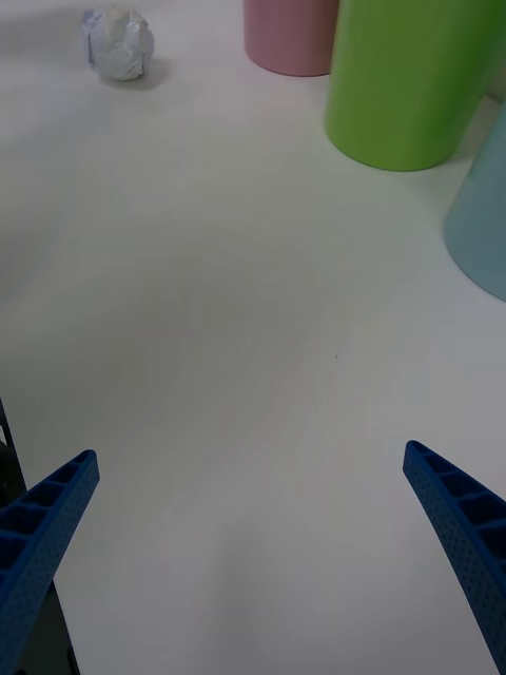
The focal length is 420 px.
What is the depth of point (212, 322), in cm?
33.2
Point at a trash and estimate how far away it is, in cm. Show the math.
Location: (119, 43)
Edges: (86, 48), (152, 37)
Size in the image = sqrt((152 - 86)^2 + (48 - 37)^2) = 67 px
Physical size: about 7.7 cm
Distance = focal length * physical size / size in the image = 420 * 7.7 / 67 = 48.3 cm
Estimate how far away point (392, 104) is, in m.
0.365
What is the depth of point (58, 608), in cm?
23.7
